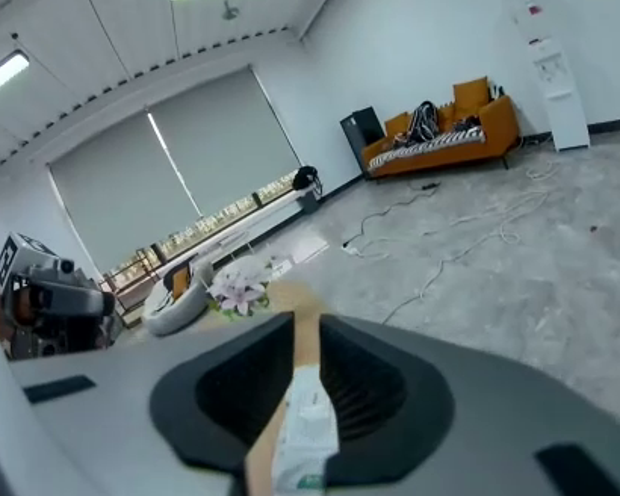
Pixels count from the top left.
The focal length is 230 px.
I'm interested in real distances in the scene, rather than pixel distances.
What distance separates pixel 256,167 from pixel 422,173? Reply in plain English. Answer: That's roughly 2.42 m.
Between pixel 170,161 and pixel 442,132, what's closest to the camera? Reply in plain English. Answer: Pixel 442,132, by the look of it.
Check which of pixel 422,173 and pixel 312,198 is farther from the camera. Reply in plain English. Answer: Pixel 312,198 is further.
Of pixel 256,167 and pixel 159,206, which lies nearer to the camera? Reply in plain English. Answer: Pixel 159,206.
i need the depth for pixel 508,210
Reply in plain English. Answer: Depth: 1.13 m.
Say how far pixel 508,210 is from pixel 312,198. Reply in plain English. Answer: About 2.74 m.
